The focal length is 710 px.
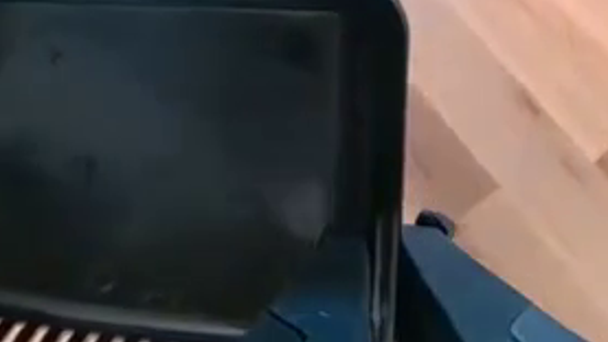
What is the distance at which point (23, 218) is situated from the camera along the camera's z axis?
18.3 cm

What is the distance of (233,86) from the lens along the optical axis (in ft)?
0.513

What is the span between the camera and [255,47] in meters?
0.151

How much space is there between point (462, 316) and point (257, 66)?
0.299 feet

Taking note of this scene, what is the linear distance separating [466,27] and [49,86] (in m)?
0.273

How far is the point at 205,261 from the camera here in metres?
0.178

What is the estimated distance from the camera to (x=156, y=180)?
17.1cm

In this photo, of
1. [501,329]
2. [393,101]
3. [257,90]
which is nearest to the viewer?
[501,329]

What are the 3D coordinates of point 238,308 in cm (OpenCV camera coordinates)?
(-1.6, 3.4, 18.1)

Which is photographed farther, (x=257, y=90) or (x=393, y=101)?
(x=257, y=90)

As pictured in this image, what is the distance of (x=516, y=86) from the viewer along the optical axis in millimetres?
376

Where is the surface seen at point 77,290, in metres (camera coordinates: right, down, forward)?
(-0.059, 0.031, 0.189)

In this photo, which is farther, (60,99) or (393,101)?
(60,99)

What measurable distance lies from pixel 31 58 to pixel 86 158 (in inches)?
1.06

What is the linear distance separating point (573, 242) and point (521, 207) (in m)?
0.031

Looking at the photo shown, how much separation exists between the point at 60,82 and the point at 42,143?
1.7 centimetres

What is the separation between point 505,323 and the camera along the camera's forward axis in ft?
0.240

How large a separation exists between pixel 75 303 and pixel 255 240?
5.5 cm

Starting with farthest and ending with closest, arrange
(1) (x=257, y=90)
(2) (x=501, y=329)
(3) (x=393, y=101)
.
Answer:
(1) (x=257, y=90) > (3) (x=393, y=101) > (2) (x=501, y=329)

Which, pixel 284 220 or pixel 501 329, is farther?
pixel 284 220

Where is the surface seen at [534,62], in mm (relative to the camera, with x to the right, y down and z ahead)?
(123, -58, 377)

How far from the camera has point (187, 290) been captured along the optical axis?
0.182 meters

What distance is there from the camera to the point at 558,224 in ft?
1.185
